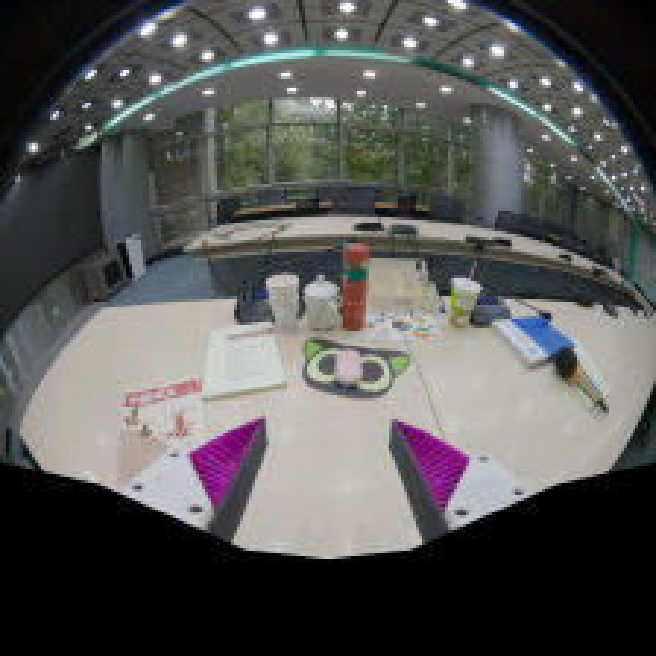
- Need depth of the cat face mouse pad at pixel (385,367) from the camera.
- Depth: 0.556 meters.
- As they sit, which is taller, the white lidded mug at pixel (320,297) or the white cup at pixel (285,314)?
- It's the white lidded mug.
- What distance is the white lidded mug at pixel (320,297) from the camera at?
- Somewhere near 0.621 meters.
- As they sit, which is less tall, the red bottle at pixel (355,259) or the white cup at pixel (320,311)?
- It's the white cup.
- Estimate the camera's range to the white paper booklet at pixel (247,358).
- The depth is 0.573 meters.
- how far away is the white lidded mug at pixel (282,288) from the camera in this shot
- 0.598 meters or so.
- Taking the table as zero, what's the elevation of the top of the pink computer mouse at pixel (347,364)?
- Its top is 0.029 meters up.
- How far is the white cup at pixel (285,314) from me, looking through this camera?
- Around 0.644 meters.
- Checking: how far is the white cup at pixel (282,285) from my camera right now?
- It's about 0.598 meters away.
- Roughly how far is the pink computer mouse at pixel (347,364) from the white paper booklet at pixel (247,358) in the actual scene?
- Close to 0.232 meters.
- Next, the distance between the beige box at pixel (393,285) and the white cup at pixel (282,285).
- They're about 0.369 meters apart.
